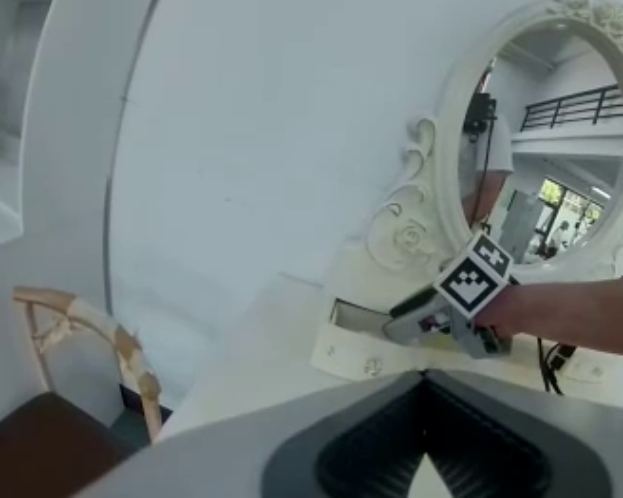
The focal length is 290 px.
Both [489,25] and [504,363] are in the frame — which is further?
[504,363]

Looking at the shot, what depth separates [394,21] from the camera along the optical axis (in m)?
0.483

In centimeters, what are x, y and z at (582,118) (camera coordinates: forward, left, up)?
(45.1, -63.5, 33.3)

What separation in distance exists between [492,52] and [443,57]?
0.339ft

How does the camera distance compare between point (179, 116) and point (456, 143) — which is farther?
point (179, 116)

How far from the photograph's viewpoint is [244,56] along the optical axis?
0.593 meters

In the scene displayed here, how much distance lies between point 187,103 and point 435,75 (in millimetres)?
572

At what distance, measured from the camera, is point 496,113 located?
19.06 inches

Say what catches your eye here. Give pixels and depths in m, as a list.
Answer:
- drawer (354, 320): 0.526 m

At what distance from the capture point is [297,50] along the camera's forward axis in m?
0.558

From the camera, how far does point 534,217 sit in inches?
21.42

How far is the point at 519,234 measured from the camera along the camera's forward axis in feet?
1.833

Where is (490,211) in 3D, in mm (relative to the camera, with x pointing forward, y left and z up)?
(541, -389, 83)

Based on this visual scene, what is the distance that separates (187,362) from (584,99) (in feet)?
4.455

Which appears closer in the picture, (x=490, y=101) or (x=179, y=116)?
(x=490, y=101)

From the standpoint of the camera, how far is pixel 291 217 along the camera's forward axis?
26.41 inches

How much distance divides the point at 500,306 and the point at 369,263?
0.316 meters

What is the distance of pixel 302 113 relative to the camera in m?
0.594
